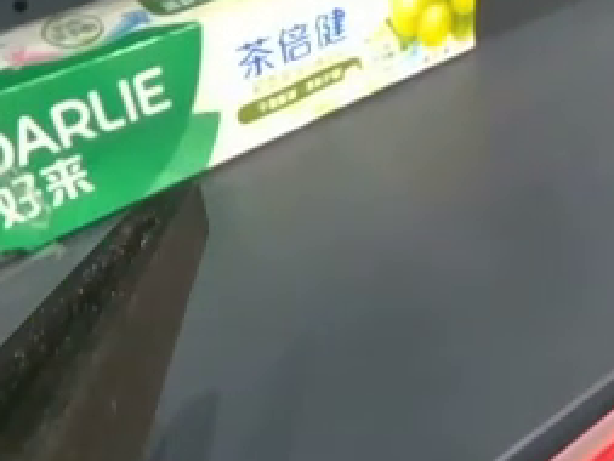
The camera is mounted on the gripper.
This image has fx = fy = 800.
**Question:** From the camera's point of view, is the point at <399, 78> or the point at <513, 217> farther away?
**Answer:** the point at <399, 78>

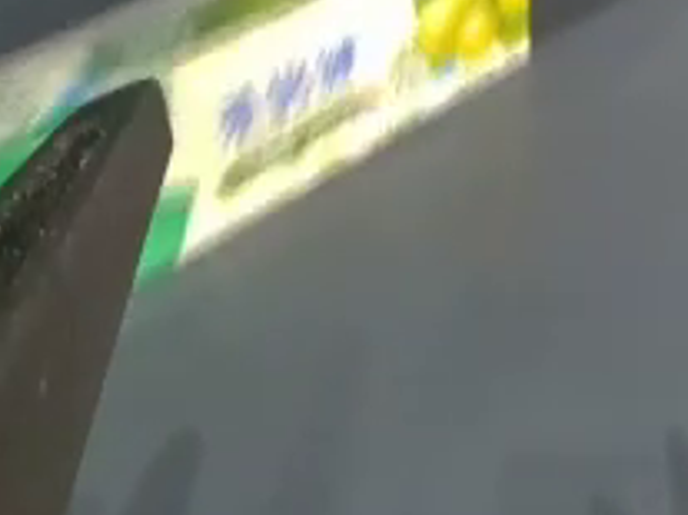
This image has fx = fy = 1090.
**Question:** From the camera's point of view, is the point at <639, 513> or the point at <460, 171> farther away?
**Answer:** the point at <460, 171>

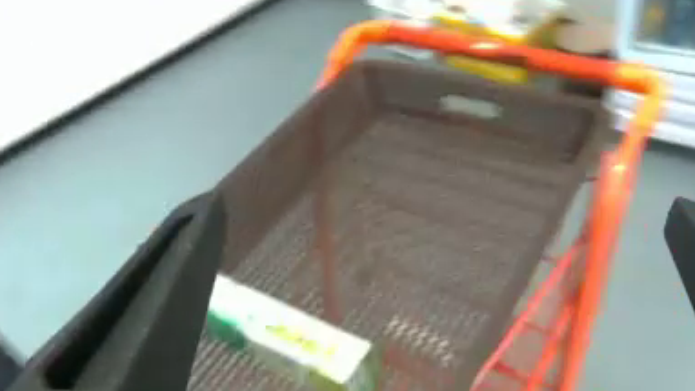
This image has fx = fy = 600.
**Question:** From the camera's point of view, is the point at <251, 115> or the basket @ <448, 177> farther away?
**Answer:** the point at <251, 115>

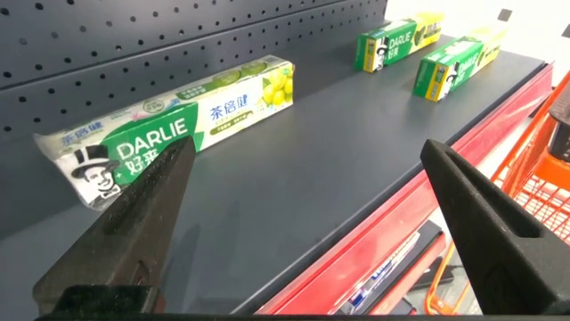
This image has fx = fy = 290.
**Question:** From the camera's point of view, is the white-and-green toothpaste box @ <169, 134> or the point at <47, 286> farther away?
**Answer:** the white-and-green toothpaste box @ <169, 134>

